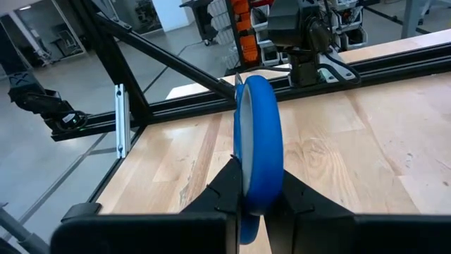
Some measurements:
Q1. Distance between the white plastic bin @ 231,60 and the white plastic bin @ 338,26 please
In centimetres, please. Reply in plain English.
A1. Around 123.1 cm, point to point.

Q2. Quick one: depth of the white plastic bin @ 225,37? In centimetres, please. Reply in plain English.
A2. Its depth is about 244.6 cm.

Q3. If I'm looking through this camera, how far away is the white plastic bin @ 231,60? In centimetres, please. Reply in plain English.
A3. Maybe 267.5 cm.

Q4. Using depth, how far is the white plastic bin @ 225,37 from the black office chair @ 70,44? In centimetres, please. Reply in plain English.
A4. That's roughly 431.1 cm.

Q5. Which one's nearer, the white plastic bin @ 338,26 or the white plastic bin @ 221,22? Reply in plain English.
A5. The white plastic bin @ 338,26.

